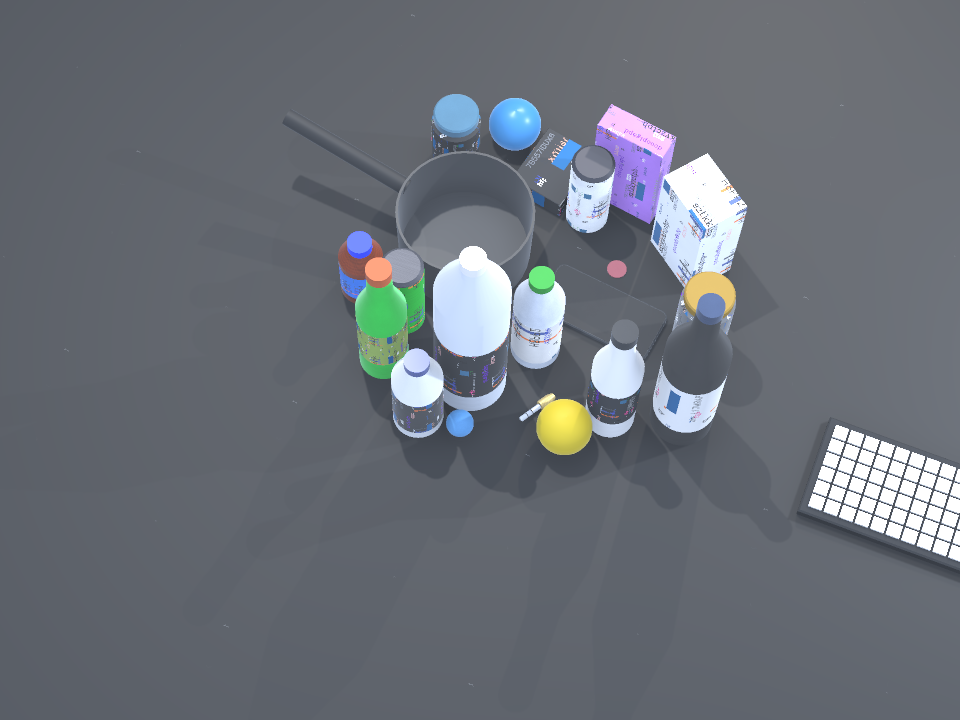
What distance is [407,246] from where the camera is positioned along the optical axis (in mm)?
2357

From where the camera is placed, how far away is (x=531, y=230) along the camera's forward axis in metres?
2.369

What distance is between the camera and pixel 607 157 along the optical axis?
7.770ft

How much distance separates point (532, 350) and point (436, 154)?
0.298m

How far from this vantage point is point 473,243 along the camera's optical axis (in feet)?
8.081

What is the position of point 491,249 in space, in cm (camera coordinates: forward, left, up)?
(246.0, -1.4, 13.9)

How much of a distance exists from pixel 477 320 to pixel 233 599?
441mm

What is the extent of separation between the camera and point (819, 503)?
231.0 centimetres

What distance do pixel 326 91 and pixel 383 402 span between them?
0.450 metres

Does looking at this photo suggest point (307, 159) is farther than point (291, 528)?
Yes

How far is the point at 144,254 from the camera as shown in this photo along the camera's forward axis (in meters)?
2.454

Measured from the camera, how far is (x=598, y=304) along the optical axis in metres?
2.425

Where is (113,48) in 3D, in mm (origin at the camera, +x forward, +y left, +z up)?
(2582, 482, 410)

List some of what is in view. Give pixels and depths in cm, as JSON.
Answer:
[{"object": "ball", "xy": [564, 427], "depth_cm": 229.5}]

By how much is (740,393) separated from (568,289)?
24.8 centimetres

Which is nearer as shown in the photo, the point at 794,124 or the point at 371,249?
the point at 371,249

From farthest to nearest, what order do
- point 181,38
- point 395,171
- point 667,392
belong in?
1. point 181,38
2. point 395,171
3. point 667,392

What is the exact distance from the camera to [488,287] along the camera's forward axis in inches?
84.11
